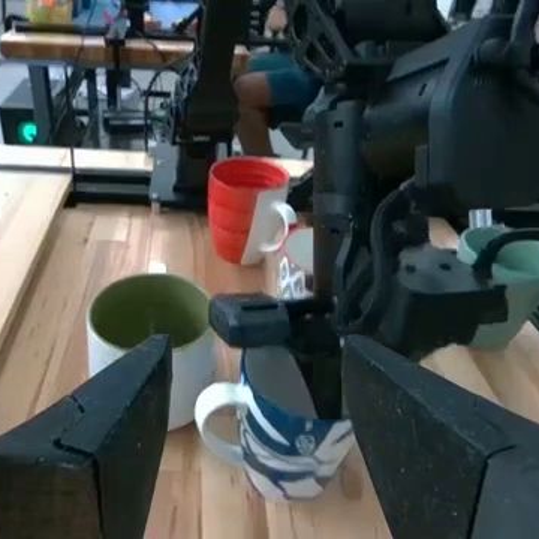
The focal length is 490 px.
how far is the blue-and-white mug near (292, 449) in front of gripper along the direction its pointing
About 136 mm.

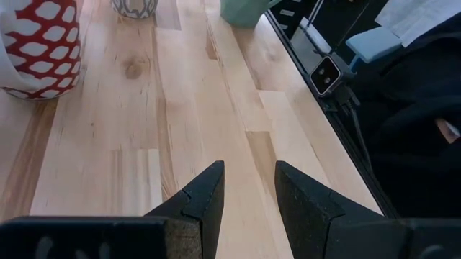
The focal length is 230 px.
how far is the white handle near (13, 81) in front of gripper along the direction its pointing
About 60 mm.

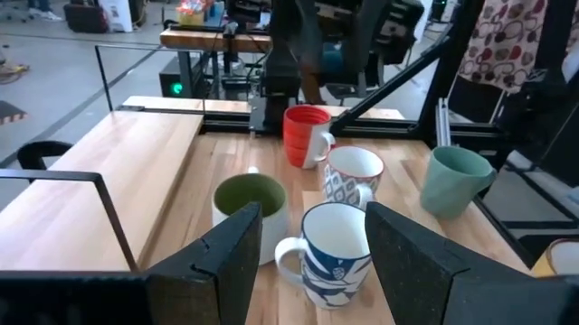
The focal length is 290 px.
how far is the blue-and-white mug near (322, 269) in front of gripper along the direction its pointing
About 144 mm.

